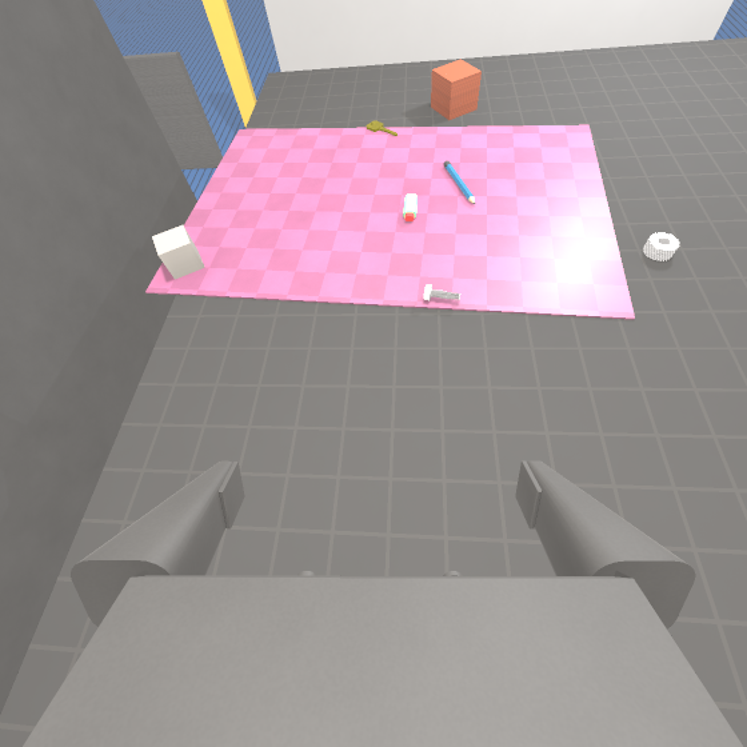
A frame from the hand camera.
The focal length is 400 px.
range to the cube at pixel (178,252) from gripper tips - 38.7 cm
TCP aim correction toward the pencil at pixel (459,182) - 9.7 cm right; 10.3 cm up
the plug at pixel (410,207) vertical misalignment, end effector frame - 7.7 cm up
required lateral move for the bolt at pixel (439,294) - right
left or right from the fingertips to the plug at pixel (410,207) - right
